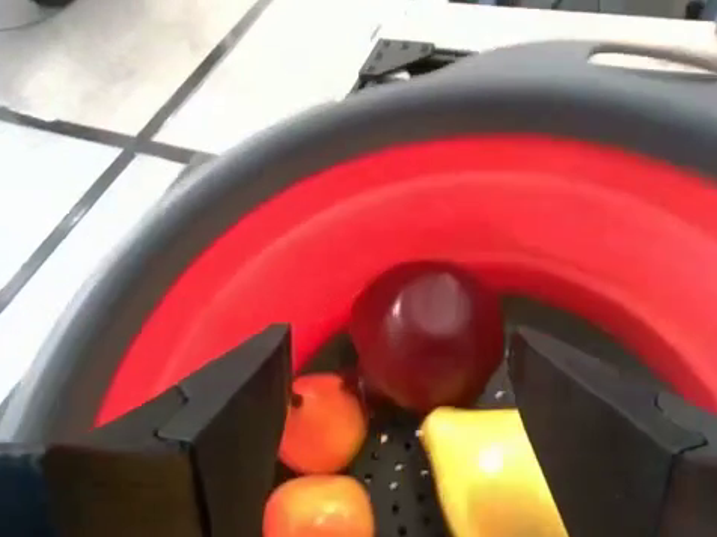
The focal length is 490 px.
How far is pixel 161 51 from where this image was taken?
7.084 feet

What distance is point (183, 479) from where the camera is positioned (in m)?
0.054

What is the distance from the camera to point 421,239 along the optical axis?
0.158m

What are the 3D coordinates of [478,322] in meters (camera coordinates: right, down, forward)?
(0.035, 0.016, 0.143)

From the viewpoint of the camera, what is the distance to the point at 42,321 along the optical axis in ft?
4.643

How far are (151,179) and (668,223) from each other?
5.845ft

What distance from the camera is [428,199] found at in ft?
0.499

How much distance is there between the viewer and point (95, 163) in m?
1.791

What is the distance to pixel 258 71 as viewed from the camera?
1.970 metres

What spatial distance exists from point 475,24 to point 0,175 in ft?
6.524

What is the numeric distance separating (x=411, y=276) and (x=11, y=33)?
3.148 metres

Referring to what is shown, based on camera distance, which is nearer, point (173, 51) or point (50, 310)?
point (50, 310)

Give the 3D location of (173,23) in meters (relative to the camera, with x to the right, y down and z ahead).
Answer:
(-0.867, -1.154, 2.289)

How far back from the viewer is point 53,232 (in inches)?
63.71

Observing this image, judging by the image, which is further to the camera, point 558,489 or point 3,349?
point 3,349

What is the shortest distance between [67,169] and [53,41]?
1.011 m

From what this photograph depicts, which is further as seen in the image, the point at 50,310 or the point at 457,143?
the point at 50,310

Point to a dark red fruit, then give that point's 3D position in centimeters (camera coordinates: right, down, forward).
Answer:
(427, 334), at (2.0, 1.9, 13.9)
